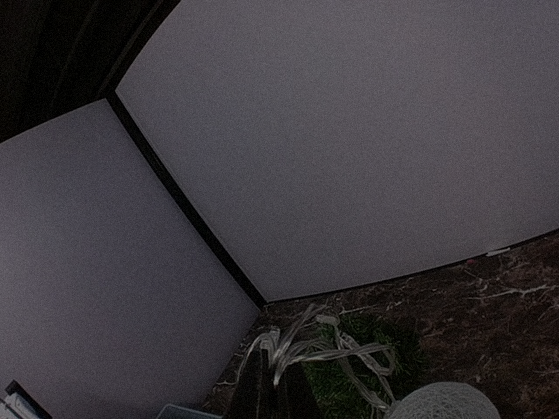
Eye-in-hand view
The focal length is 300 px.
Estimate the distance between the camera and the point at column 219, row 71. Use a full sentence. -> The point at column 219, row 71 is at a depth of 0.700 m.
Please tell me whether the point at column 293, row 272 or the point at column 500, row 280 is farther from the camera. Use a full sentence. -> Of the two, the point at column 293, row 272 and the point at column 500, row 280, the farther is the point at column 293, row 272.
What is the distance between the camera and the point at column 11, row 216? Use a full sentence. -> Seen from the camera, the point at column 11, row 216 lies at a depth of 0.556 m.
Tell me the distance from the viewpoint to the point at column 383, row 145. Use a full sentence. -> The camera's distance to the point at column 383, row 145 comes out to 0.624 m.
